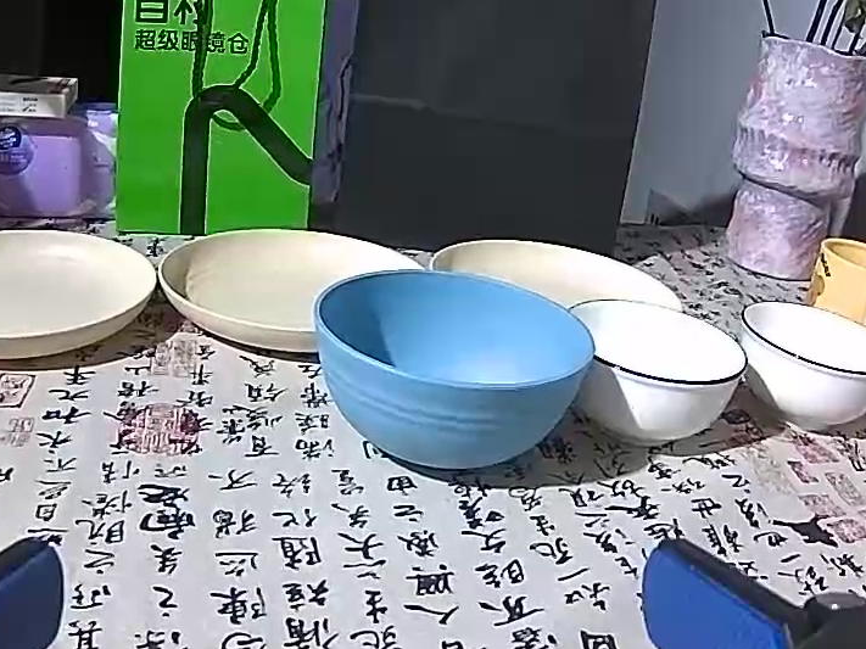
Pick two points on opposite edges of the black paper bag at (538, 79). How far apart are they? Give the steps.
Real size ≈ 25.8 cm
Edges: (352, 51), (643, 95)
Apparent size = √((643 − 352)² + (95 − 51)²) = 294 px
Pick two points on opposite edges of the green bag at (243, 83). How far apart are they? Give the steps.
Real size ≈ 17.4 cm
Edges: (118, 75), (318, 88)
Apparent size = √((318 − 118)² + (88 − 75)²) = 200 px
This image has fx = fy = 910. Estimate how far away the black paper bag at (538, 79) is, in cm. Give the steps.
Depth = focal length × real size / apparent size = 910 × 25.8 / 294 = 79.9 cm
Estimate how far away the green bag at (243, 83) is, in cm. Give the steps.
Depth = focal length × real size / apparent size = 910 × 17.4 / 200 = 79.2 cm
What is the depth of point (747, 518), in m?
0.46
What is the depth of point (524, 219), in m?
0.81
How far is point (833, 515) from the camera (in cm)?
46.7
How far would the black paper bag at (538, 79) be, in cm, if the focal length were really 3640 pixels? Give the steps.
Depth = focal length × real size / apparent size = 3640 × 25.8 / 294 = 319.4 cm
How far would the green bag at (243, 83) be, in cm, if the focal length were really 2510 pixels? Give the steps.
Depth = focal length × real size / apparent size = 2510 × 17.4 / 200 = 218.4 cm
